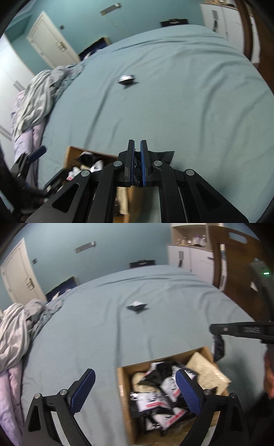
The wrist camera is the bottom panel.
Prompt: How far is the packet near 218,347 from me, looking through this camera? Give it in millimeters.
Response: 154 mm

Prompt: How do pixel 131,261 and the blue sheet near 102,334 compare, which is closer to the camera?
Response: the blue sheet near 102,334

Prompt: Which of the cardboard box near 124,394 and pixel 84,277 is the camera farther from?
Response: pixel 84,277

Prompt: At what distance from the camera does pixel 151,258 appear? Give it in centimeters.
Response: 145.9 cm

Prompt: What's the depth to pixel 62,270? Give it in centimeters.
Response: 118.1 cm

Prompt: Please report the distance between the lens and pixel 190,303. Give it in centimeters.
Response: 37.7 cm

